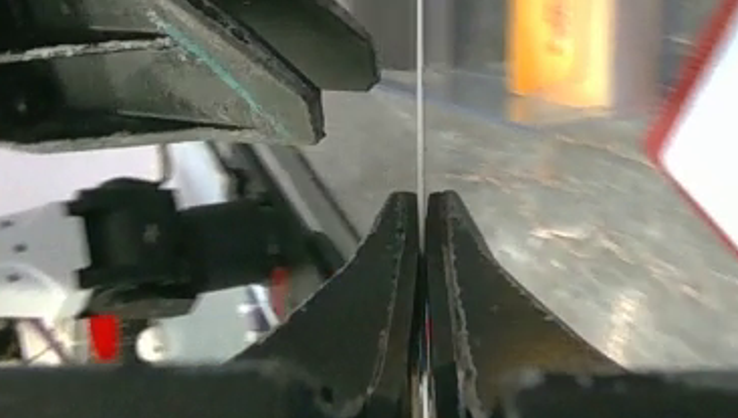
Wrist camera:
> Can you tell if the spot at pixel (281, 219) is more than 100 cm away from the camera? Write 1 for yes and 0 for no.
0
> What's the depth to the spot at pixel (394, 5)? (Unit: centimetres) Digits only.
44.6
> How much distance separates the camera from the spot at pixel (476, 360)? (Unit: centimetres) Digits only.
7.9
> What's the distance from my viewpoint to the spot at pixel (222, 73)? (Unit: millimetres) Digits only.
183
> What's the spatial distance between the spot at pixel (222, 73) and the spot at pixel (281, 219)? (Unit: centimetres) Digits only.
45.5
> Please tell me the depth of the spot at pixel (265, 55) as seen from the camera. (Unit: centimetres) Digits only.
17.9
